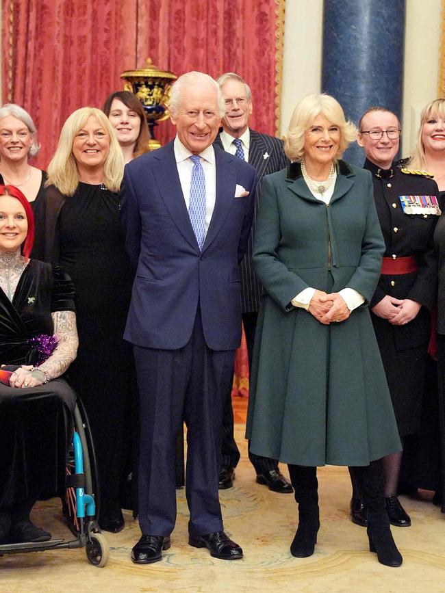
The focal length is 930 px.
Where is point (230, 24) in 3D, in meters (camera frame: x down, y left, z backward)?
(-1.82, -0.05, -6.24)

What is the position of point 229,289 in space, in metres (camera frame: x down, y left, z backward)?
(-0.02, -0.03, -3.29)

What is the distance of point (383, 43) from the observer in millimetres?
5949

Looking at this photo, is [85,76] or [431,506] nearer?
[431,506]

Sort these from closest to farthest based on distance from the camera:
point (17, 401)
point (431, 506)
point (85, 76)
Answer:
point (17, 401), point (431, 506), point (85, 76)

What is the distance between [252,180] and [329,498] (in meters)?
1.48

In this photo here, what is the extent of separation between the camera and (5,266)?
11.1 feet

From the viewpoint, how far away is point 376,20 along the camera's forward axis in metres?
5.94

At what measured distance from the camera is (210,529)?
3352 millimetres

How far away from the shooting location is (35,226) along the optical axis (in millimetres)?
3592

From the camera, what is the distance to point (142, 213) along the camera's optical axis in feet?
10.7

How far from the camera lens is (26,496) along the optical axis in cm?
314

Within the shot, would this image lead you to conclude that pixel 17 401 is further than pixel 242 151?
No

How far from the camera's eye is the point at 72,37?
6.15 metres

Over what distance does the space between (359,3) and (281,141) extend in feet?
7.05

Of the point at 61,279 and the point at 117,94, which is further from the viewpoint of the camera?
the point at 117,94

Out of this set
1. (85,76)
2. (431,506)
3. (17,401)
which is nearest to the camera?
(17,401)

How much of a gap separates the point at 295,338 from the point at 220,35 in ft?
11.5

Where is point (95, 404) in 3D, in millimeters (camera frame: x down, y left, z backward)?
(416, 489, -3592)

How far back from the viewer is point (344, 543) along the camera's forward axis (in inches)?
137

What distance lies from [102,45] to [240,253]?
3.17 m

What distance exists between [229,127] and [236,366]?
2479mm

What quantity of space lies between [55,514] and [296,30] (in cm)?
400
